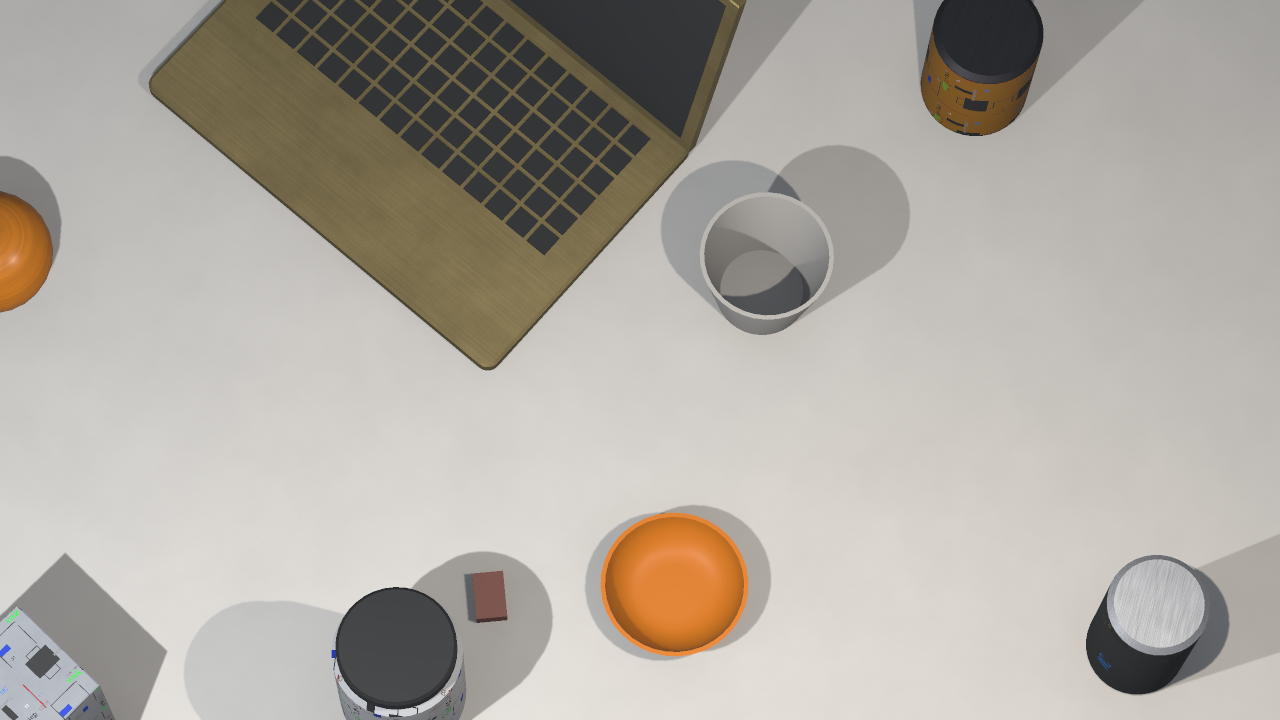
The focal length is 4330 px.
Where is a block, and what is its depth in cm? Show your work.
Location: (489, 596)
Endpoints: (487, 572), (492, 621)
Size in the image = sqrt((492 - 487)^2 + (621 - 572)^2) = 49 px
True size: about 3.3 cm
Depth = focal length * true size / size in the image = 4330 * 3.3 / 49 = 291.6 cm
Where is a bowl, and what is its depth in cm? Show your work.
Location: (674, 584)
Endpoints: (601, 584), (747, 584)
Size in the image = 747 - 601 = 146 px
True size: about 9.7 cm
Depth = focal length * true size / size in the image = 4330 * 9.7 / 146 = 287.7 cm
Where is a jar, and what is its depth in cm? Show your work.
Location: (399, 659)
Endpoints: (331, 653), (462, 653)
Size in the image = 462 - 331 = 131 px
True size: about 8.2 cm
Depth = focal length * true size / size in the image = 4330 * 8.2 / 131 = 271.0 cm
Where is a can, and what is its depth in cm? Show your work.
Location: (1147, 624)
Endpoints: (1101, 602), (1192, 647)
Size in the image = sqrt((1192 - 1101)^2 + (647 - 602)^2) = 102 px
True size: about 6.4 cm
Depth = focal length * true size / size in the image = 4330 * 6.4 / 102 = 271.7 cm
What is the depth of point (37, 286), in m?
2.90
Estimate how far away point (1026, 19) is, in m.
2.89
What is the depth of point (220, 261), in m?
2.94
